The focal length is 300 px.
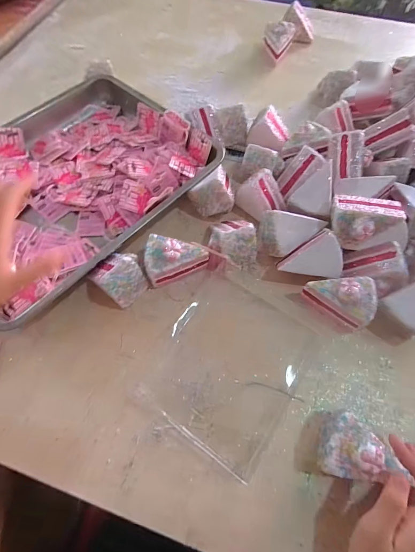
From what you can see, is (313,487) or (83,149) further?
(83,149)

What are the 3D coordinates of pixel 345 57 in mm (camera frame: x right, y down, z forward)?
(327, -518, 713)

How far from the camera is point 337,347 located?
0.409 m

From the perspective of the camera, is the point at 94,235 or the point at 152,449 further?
the point at 94,235

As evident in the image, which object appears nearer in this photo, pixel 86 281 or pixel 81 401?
pixel 81 401

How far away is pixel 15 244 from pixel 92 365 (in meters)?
0.220

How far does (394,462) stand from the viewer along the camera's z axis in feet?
1.005

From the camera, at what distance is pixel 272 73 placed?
2.252ft

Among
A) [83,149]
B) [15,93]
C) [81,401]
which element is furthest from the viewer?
[15,93]

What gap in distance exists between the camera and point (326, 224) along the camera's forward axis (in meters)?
0.435

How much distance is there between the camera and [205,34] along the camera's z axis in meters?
0.760

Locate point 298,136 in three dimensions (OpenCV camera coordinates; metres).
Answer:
(0.154, -0.238, 0.512)

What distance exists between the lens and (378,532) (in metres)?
0.270

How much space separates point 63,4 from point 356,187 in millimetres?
967

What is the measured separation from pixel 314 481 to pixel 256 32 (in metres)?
0.925

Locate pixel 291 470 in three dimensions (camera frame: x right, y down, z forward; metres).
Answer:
(0.097, 0.223, 0.346)

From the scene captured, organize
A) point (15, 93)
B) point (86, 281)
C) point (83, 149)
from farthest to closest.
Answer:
point (15, 93), point (83, 149), point (86, 281)

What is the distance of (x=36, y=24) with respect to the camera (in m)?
0.772

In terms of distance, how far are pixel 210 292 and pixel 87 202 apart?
258 millimetres

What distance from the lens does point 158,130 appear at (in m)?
0.569

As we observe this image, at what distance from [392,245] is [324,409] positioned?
0.237m

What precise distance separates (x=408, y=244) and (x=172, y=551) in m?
0.509

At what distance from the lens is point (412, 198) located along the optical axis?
438mm
